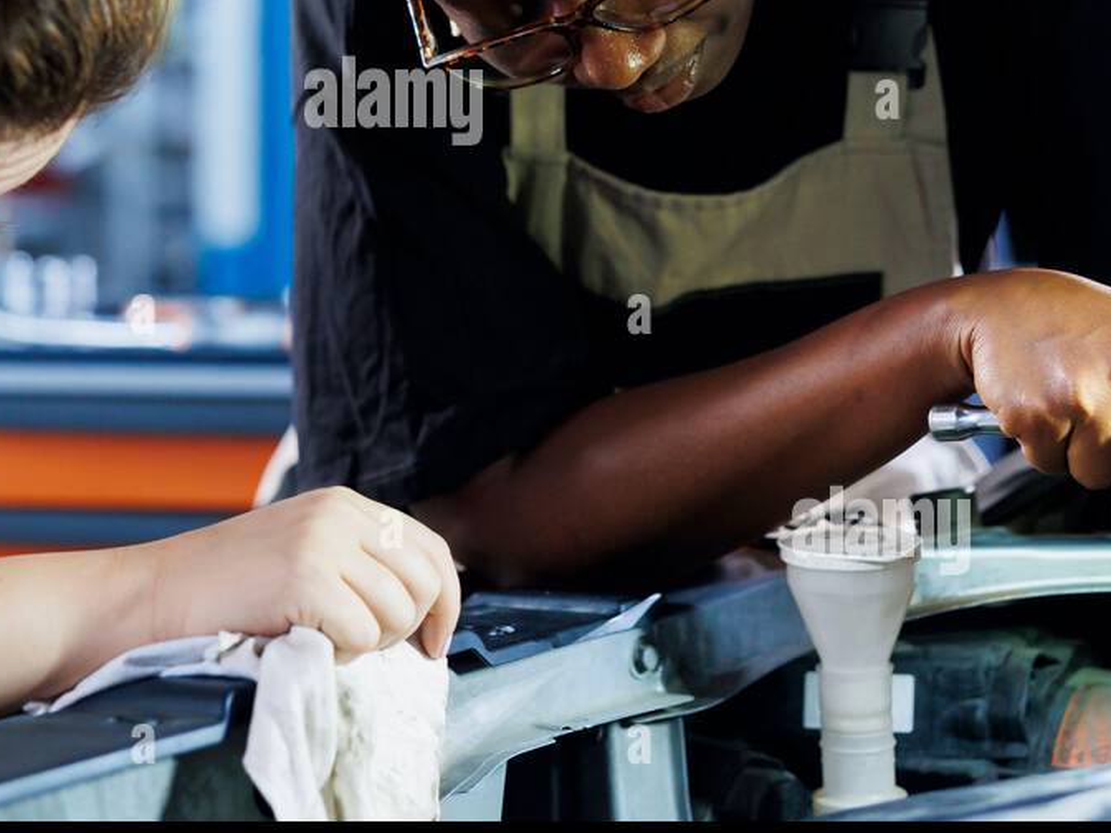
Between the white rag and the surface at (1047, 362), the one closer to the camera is the white rag.
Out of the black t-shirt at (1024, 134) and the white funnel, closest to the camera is the white funnel.
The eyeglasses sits 4.6ft from the camera.
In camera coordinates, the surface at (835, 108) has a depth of 5.1ft.
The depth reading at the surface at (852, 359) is 4.5ft.
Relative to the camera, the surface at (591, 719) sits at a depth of 4.1ft.
